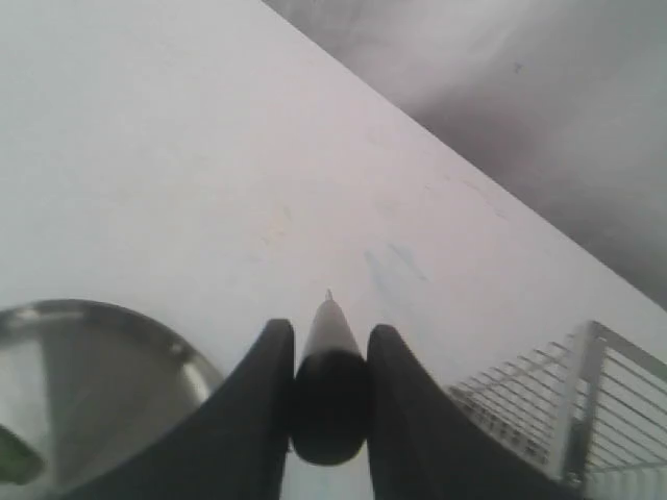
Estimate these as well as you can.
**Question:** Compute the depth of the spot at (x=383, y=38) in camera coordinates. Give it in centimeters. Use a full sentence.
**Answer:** The distance from the camera to the spot at (x=383, y=38) comes out to 67.6 centimetres.

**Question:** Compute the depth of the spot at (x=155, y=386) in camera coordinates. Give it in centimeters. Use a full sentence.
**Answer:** The distance from the camera to the spot at (x=155, y=386) comes out to 40.8 centimetres.

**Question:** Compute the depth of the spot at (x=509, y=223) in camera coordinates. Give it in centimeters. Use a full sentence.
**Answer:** The distance from the camera to the spot at (x=509, y=223) comes out to 57.5 centimetres.

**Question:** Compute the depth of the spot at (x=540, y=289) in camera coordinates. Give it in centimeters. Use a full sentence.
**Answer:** The distance from the camera to the spot at (x=540, y=289) comes out to 54.4 centimetres.

